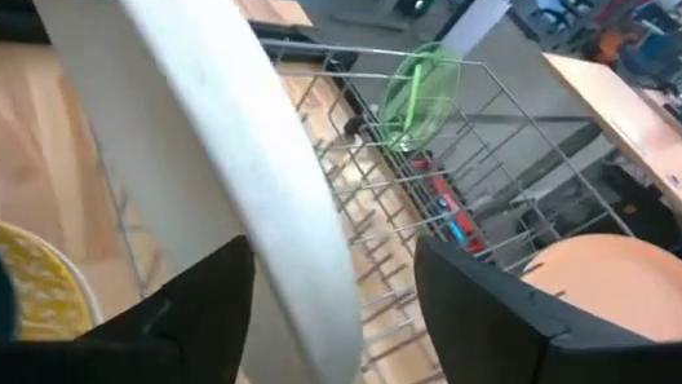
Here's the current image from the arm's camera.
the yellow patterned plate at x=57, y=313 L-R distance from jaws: 7.5 in to the left.
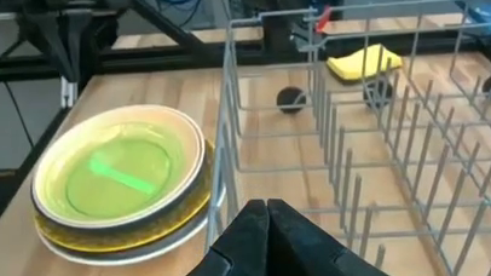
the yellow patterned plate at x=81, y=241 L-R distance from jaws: 6.5 in to the left.
